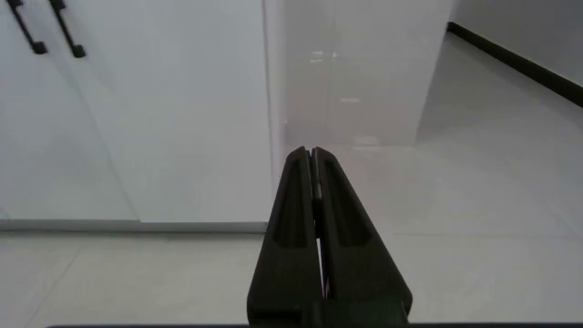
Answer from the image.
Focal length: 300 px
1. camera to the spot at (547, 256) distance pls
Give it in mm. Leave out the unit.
847
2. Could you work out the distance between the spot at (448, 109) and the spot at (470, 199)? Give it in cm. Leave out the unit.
61.5
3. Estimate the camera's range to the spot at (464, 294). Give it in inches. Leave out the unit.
30.0
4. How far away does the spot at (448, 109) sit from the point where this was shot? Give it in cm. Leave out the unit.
145.9
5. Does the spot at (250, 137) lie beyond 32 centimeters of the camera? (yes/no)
Yes
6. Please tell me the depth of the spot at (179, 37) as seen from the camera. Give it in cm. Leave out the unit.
53.0
